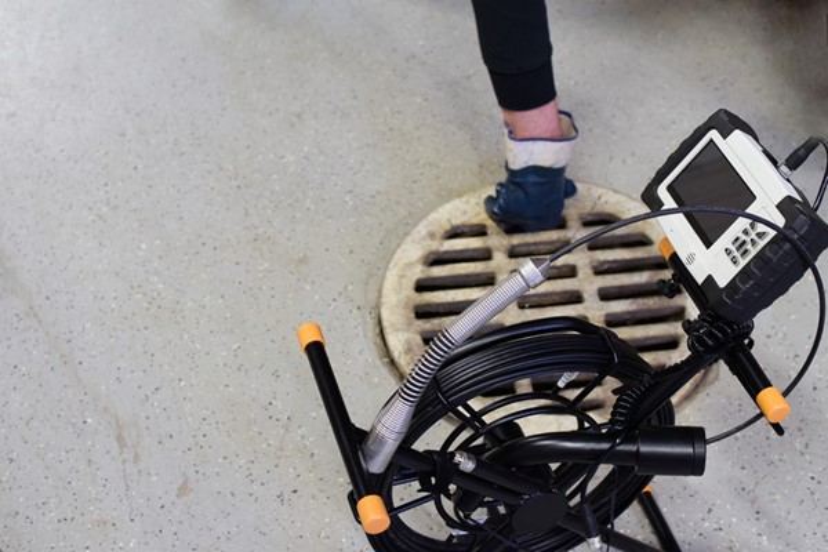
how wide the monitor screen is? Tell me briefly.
I'd estimate 9 centimetres.

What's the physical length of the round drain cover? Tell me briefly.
Best guess, 51 centimetres.

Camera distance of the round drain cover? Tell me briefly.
That's 242 centimetres.

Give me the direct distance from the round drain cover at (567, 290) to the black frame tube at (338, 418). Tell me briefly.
They're about 71 centimetres apart.

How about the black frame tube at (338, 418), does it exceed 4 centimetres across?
no

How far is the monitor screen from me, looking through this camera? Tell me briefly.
That's 177 centimetres.

